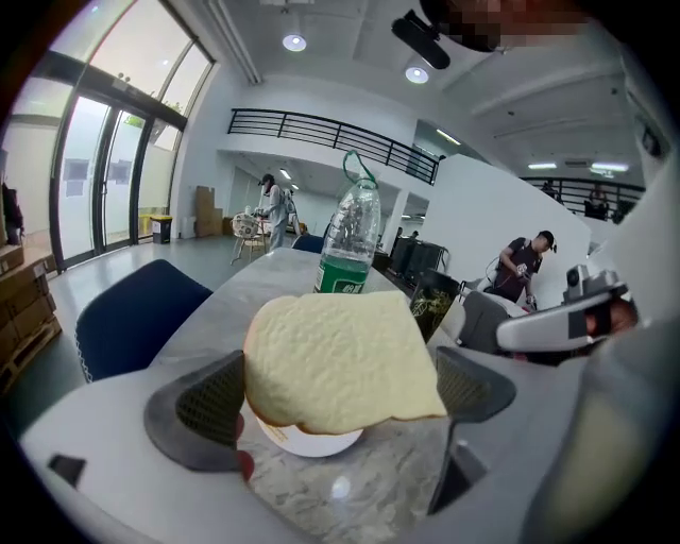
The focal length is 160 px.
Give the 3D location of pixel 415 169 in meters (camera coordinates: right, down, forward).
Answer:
(2.174, -3.022, 3.960)

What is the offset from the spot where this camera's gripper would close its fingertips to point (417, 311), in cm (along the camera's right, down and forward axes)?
(14.6, 2.6, 19.4)

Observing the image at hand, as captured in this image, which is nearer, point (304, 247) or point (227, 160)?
point (304, 247)

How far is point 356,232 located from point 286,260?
583 millimetres

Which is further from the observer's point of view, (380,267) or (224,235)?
(224,235)

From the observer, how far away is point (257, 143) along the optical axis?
3.180 meters

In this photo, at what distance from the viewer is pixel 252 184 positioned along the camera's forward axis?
5.659 metres

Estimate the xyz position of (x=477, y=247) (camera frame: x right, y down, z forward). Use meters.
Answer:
(2.685, -0.511, 2.589)

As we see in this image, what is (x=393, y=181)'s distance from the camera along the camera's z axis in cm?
389.0

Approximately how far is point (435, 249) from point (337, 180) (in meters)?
3.716

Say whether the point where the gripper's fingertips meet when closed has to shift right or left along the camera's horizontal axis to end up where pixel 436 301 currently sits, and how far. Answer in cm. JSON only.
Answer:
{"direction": "right", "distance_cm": 17.0}

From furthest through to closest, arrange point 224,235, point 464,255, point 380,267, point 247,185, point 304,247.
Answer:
point 247,185 → point 224,235 → point 464,255 → point 380,267 → point 304,247

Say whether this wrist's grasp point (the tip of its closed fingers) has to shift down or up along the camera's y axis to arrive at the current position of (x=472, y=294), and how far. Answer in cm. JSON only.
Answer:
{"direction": "down", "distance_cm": 10.7}

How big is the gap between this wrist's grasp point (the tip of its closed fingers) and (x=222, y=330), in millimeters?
276

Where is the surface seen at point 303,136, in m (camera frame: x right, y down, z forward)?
(-0.990, -3.564, 3.385)

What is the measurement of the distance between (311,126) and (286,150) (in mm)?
959

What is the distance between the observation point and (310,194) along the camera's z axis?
7117 millimetres

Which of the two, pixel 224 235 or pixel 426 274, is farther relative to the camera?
pixel 224 235

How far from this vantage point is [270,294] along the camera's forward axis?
422mm

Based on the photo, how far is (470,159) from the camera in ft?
8.808

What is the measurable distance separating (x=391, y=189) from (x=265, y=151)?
3.585 metres

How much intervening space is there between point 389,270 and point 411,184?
99.57 inches

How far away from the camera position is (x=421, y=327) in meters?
0.299

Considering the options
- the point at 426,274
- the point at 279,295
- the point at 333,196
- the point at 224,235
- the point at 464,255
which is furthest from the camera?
the point at 333,196

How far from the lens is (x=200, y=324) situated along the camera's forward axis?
243 mm

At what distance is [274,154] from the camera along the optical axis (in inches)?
132.15

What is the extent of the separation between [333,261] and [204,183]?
5010mm
